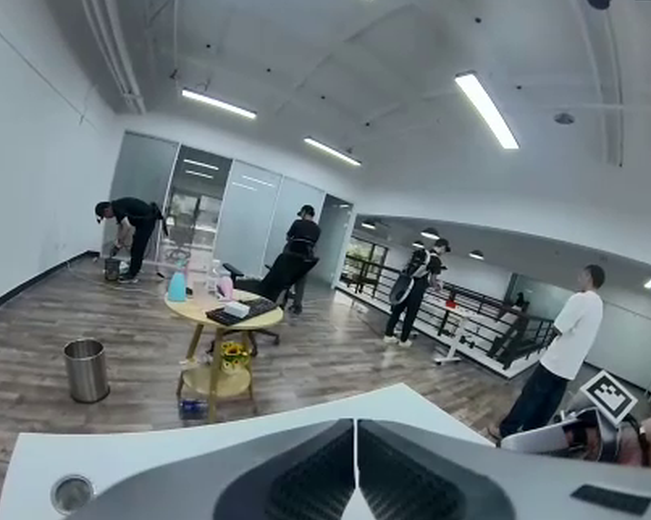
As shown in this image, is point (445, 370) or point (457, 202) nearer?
point (445, 370)

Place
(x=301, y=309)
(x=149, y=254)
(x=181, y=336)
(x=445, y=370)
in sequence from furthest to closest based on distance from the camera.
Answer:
(x=149, y=254), (x=301, y=309), (x=445, y=370), (x=181, y=336)

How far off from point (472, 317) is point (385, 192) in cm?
333.8

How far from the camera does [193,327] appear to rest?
2.297 meters

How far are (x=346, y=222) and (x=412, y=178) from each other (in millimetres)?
1790

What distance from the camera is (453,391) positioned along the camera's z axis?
208.1cm

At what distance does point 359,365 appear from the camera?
2.319m

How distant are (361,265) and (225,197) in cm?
321.1

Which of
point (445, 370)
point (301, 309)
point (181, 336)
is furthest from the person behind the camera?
point (301, 309)

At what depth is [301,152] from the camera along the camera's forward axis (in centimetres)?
540.2

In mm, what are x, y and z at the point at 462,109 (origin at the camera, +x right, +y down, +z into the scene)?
(1999, -2387, 3152)

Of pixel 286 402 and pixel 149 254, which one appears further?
pixel 149 254

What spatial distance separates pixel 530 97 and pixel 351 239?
4.448 meters

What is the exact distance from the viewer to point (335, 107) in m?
4.468

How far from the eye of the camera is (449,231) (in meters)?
5.462

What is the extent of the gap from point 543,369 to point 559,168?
3061 millimetres

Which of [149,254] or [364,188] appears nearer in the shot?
[149,254]

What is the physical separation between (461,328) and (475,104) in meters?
2.653

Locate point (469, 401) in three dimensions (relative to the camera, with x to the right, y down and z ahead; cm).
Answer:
(142.7, 139.0, 191.1)

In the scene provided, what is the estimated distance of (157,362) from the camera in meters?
1.568

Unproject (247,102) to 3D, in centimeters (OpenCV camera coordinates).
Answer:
(-159.7, -320.4, 457.8)

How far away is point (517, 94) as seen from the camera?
2.237 meters

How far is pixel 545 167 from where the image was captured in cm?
269.6
